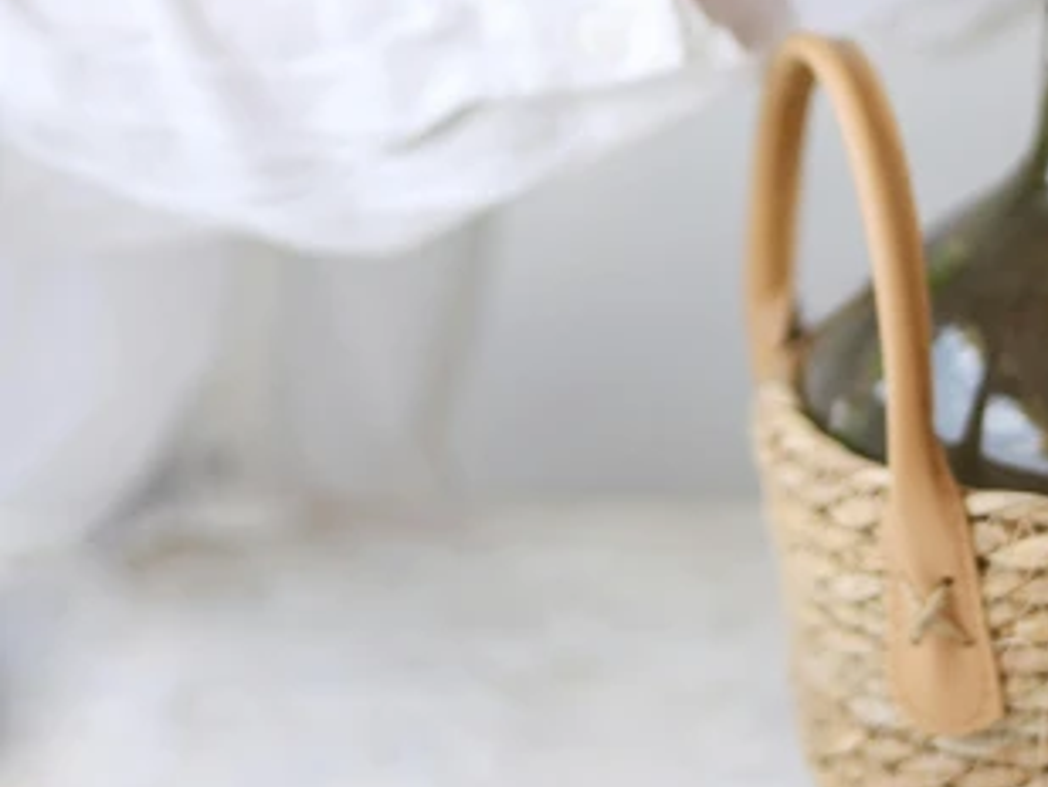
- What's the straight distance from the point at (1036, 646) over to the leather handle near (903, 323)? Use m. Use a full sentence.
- The straight-line distance between the point at (1036, 646) and the leather handle near (903, 323) is 0.10 metres.
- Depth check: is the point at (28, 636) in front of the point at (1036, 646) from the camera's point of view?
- no
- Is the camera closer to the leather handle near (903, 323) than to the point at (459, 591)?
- yes
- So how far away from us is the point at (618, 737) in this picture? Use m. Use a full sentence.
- The point at (618, 737) appears at a camera distance of 1.30 metres.
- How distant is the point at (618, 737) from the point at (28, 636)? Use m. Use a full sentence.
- The distance separating the point at (28, 636) and the point at (618, 737) is roughly 0.22 metres.
